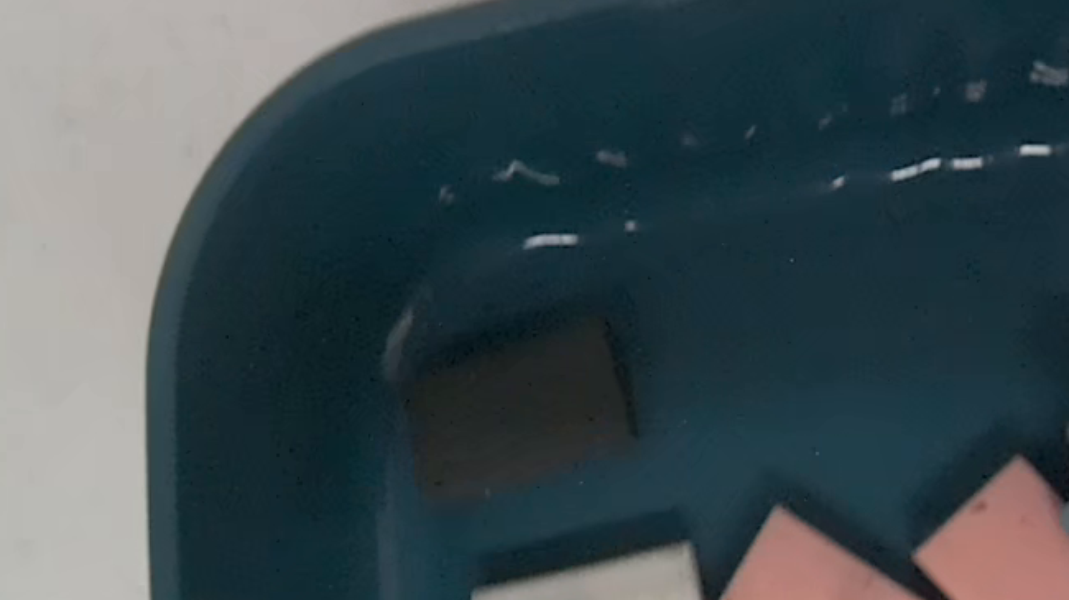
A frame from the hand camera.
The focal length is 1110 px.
> Give me the range from the camera to the black eraser seen at column 525, row 408. No need to be exact. Reply in plain English.
From the lens, the black eraser seen at column 525, row 408 is about 22 centimeters away.
> Any idea how wide the black eraser seen at column 525, row 408 is? No need to be exact. Reply in plain English.
A gripper closing on the black eraser seen at column 525, row 408 needs an opening of about 3 centimeters.
> Can u tell how long the black eraser seen at column 525, row 408 is
No need to be exact. Reply in plain English.
End to end, the black eraser seen at column 525, row 408 spans about 4 centimeters.
